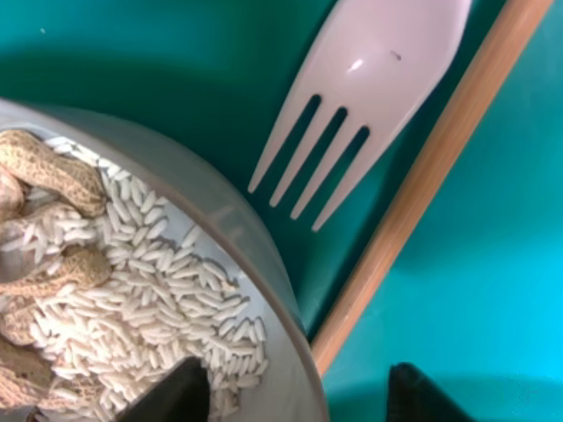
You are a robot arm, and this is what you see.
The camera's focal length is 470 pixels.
Tell me how far into the scene the slim wooden stick located at <439, 159> sits, measured from the camera. Measure in meters. A rough figure will do.
=> 0.09 m.
does the camera sit more than 0.05 m from the surface at <553, 143>
Reply YES or NO.
=> YES.
In terms of distance to the camera, which is greater: the surface at <32, 93> or the surface at <493, 66>?
=> The surface at <32, 93>.
